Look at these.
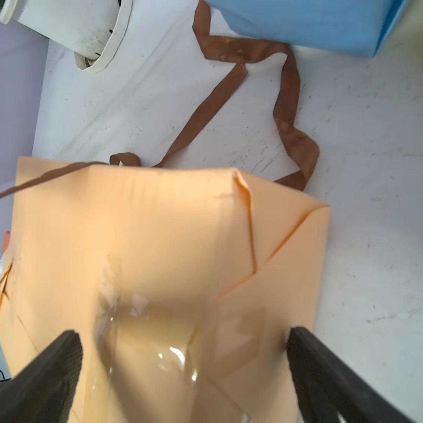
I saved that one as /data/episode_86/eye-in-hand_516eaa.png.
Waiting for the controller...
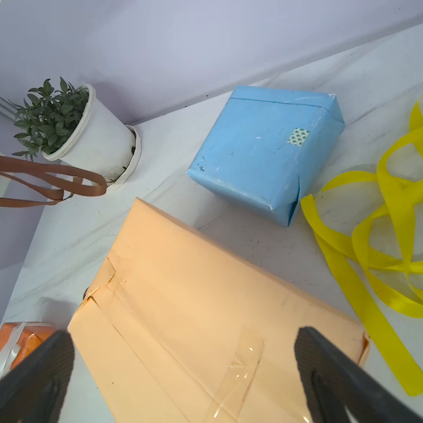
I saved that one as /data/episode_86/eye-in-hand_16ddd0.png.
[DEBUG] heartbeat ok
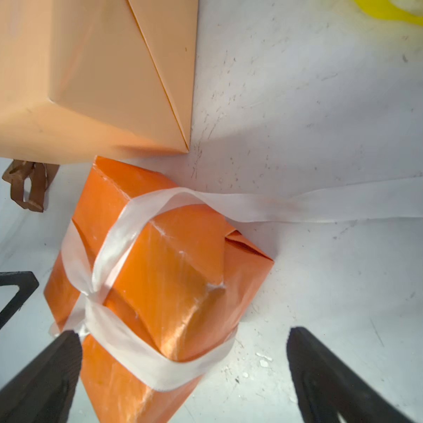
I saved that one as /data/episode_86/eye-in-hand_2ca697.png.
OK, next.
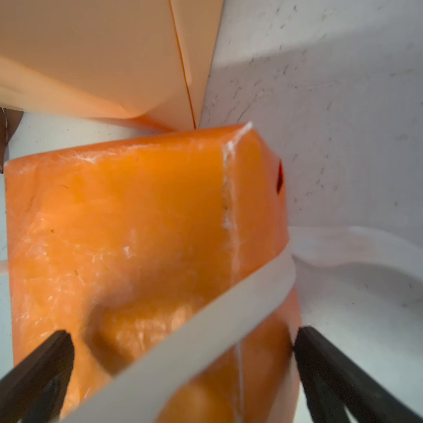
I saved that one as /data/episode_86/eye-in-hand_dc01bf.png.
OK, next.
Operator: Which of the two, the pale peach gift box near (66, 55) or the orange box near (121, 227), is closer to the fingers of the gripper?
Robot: orange box
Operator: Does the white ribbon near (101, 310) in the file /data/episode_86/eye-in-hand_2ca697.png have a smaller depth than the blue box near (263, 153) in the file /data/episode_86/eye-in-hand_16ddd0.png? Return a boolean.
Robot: True
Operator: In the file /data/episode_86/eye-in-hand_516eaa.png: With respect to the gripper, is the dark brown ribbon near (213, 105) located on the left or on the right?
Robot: right
